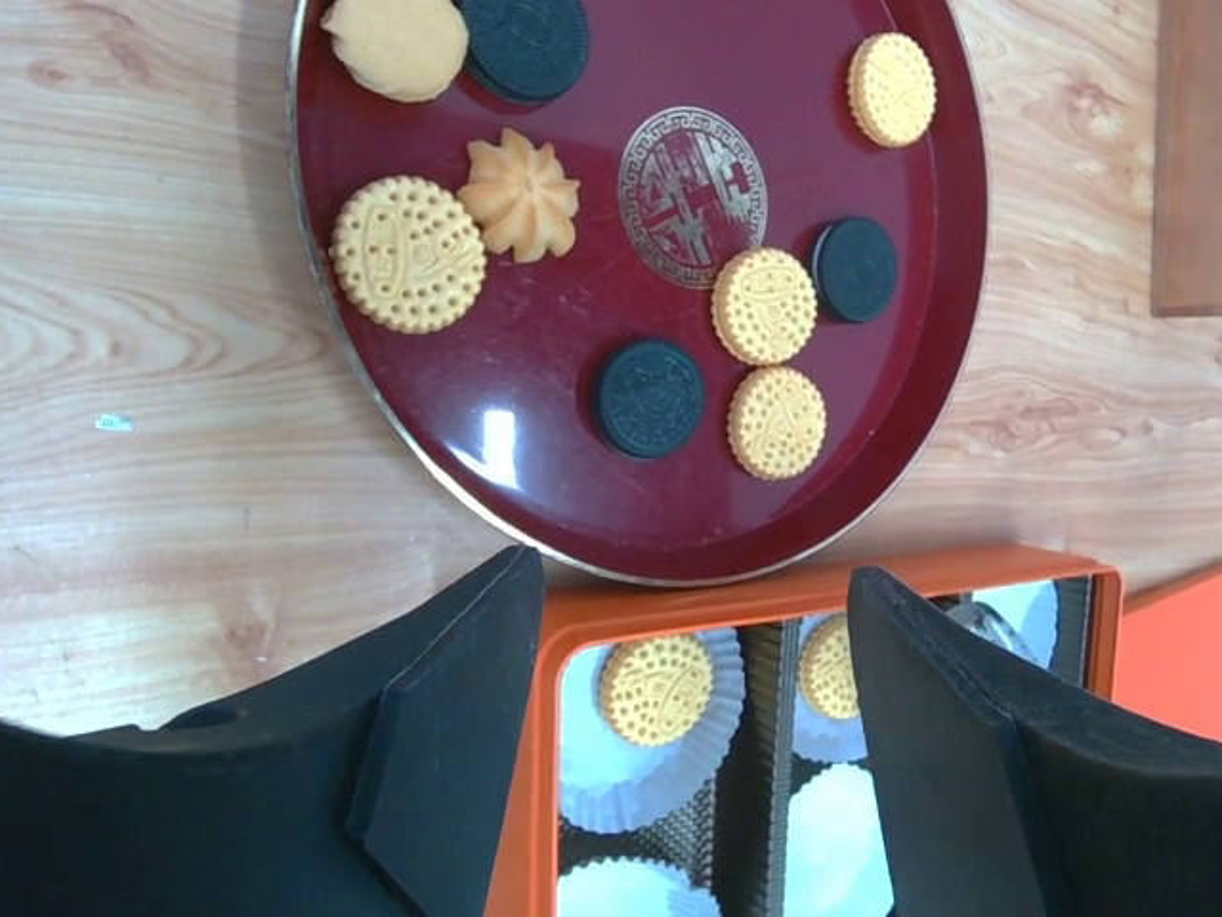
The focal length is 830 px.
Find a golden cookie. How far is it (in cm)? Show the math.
Location: (407, 247)
Endpoints: (357, 305), (459, 204)
Apparent size = sqrt((459 - 357)^2 + (305 - 204)^2) = 144 px
Actual size: about 4.6 cm
Distance from the camera = focal length * actual size / apparent size = 830 * 4.6 / 144 = 26.5 cm
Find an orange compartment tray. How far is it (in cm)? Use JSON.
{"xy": [604, 612], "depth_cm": 28.5}
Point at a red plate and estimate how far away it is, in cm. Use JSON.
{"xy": [716, 71], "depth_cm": 32.7}
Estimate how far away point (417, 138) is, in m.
0.269
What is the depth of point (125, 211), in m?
0.232
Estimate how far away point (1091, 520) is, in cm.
50.9
